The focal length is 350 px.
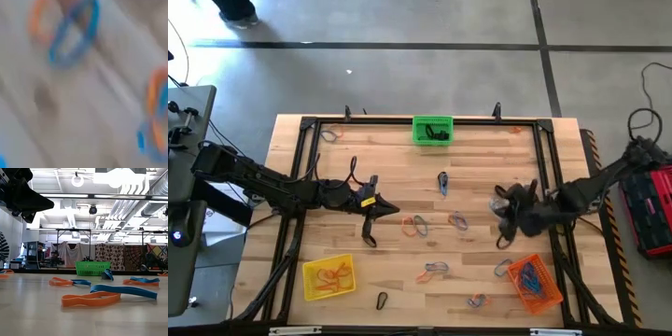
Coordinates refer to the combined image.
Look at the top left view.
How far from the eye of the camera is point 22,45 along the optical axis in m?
0.380

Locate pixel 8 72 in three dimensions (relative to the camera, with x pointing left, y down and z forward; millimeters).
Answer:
(70, -10, 374)

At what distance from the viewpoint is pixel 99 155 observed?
29.0 cm

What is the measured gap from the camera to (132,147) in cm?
27.9

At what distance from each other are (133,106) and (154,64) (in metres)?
0.041

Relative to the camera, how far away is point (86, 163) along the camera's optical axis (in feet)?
0.961

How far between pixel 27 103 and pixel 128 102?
0.330ft

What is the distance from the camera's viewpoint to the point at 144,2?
0.332m

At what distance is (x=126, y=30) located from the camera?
1.078 ft

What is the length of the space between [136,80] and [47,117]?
8.7cm

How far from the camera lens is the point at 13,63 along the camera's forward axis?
376 mm

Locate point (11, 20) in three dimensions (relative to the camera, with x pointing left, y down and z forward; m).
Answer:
(0.071, -0.065, 0.402)

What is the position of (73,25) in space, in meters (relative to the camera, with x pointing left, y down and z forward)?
(0.007, -0.056, 0.360)

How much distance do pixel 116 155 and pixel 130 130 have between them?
2.3 centimetres

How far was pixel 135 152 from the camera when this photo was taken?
27.6cm

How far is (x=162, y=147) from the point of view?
266 millimetres
